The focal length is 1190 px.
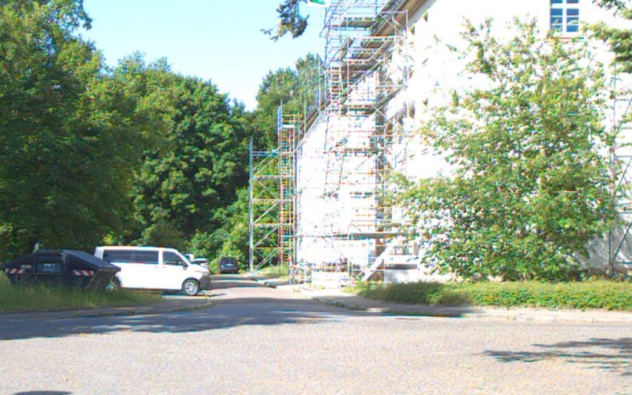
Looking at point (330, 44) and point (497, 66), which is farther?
point (330, 44)

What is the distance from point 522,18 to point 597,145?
672cm

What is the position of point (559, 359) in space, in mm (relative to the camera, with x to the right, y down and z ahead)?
(3547, 2257, 17751)

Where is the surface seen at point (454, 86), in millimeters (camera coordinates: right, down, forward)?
(4602, -3547, 41114)

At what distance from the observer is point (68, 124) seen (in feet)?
236

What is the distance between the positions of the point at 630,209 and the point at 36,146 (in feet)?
120

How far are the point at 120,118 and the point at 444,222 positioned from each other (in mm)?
42134

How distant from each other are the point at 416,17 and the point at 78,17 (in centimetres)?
3341

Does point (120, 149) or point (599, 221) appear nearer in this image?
point (599, 221)

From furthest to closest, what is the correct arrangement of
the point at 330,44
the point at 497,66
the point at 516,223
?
the point at 330,44, the point at 497,66, the point at 516,223

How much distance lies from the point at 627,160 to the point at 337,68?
20658 mm

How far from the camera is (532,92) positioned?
3895 cm

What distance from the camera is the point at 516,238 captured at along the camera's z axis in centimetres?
3774

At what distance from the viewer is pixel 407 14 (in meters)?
54.8

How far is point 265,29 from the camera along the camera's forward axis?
15702 millimetres

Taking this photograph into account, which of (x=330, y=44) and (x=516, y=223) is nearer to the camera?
(x=516, y=223)

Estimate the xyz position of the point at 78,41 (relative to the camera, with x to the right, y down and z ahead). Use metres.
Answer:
(-15.06, -9.48, 75.58)

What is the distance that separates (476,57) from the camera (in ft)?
135

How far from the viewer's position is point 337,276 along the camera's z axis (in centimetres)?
5524

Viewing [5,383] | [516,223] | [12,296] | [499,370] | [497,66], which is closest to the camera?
[5,383]

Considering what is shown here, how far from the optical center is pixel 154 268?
50.3 meters

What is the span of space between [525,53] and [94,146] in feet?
98.6

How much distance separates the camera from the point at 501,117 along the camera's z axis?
40912mm
